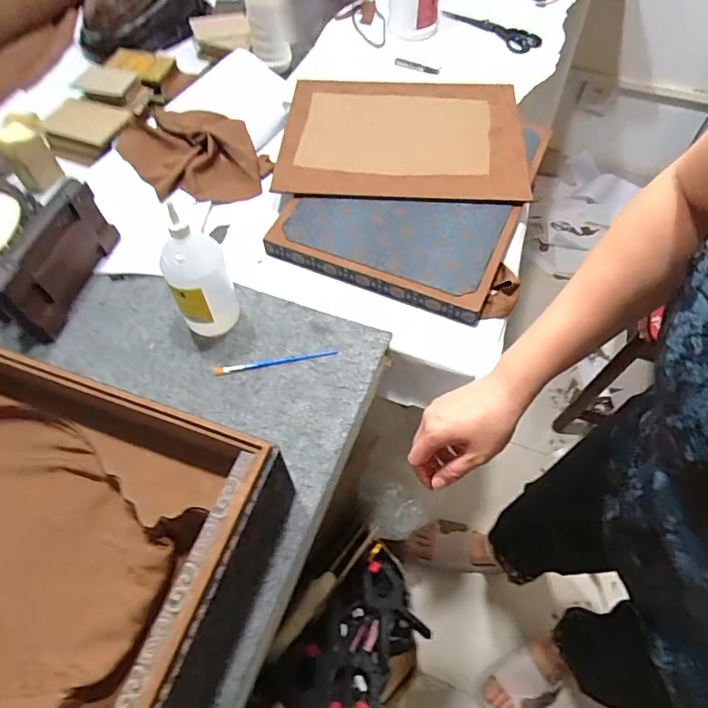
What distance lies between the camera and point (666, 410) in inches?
9.94

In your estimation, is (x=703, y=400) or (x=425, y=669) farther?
(x=425, y=669)

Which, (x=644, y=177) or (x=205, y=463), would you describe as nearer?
(x=205, y=463)

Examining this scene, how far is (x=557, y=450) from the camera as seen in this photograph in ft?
4.417

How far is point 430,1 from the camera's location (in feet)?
3.921

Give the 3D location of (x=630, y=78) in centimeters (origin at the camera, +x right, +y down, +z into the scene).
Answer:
(99.4, -99.1, 176.0)

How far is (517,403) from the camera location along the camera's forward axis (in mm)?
440

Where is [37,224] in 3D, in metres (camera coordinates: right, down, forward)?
(-0.452, -0.185, 0.700)

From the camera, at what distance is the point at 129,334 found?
0.702 metres

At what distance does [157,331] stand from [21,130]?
474mm

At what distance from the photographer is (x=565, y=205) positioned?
1886 millimetres

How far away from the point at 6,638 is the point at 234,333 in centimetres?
40.6

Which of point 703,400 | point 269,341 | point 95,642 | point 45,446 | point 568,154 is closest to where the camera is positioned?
point 703,400

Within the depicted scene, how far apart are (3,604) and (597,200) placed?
6.879 ft

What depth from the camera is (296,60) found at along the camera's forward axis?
3.884ft

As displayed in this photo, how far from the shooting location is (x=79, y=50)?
1.129 meters

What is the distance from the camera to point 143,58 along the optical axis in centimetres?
111.0

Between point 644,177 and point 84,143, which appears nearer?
point 84,143

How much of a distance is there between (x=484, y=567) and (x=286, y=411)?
822 millimetres

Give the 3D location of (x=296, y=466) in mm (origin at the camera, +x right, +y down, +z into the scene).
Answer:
(-69, 135, 588)

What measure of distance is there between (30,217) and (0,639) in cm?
56.5

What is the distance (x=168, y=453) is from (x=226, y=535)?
0.140 m

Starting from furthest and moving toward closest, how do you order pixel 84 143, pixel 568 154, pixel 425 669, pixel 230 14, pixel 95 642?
pixel 568 154, pixel 230 14, pixel 425 669, pixel 84 143, pixel 95 642
